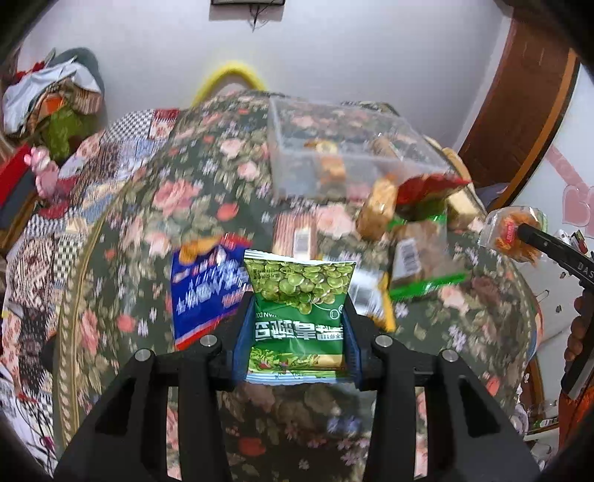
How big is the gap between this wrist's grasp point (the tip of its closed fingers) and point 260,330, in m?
0.039

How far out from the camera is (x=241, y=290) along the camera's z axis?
16.7 cm

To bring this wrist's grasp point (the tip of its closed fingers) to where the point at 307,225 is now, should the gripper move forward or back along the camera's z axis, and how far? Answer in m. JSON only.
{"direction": "forward", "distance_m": 0.101}

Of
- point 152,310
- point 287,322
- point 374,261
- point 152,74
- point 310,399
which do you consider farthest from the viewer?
point 152,74

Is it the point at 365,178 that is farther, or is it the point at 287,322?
the point at 365,178

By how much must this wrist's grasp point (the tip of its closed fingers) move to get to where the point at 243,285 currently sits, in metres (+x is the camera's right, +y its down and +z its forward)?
(-0.041, 0.000, 0.039)

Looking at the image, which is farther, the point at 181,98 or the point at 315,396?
the point at 181,98

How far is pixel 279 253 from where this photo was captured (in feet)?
0.685

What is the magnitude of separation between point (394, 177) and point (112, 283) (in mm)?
373

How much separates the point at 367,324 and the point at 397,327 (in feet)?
0.419

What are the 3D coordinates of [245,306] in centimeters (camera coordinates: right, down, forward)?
(-2.4, 3.0, 9.7)

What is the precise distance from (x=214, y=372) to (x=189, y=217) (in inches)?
9.01

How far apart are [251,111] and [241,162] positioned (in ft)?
0.639

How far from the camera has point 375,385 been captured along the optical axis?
2.51 inches

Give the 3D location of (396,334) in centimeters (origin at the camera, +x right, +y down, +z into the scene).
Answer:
(9.0, 8.7, 18.2)

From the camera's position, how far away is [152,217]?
23.6 centimetres

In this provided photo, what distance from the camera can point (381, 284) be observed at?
0.660ft

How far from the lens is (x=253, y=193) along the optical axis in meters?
0.284

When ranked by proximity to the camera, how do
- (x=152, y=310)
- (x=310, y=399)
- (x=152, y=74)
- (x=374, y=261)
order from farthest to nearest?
(x=152, y=74) → (x=374, y=261) → (x=152, y=310) → (x=310, y=399)

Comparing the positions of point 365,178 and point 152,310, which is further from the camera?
point 365,178

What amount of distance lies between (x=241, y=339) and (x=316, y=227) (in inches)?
7.47

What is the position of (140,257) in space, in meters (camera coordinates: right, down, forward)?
(-0.174, 0.020, 0.209)

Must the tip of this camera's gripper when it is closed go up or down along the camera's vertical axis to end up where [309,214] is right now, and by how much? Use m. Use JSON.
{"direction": "up", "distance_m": 0.062}

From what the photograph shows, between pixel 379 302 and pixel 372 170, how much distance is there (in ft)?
0.521

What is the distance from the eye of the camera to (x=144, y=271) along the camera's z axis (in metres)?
0.202

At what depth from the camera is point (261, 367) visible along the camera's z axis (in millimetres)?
86

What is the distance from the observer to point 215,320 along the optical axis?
0.517 feet
